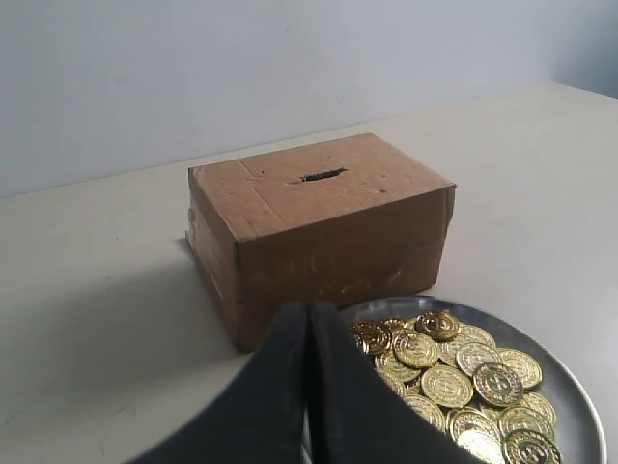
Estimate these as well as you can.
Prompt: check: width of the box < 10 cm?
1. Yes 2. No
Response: 2. No

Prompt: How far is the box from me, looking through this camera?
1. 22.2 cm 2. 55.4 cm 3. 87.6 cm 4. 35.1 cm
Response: 4. 35.1 cm

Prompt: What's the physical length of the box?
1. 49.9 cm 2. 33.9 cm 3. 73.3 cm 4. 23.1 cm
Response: 4. 23.1 cm

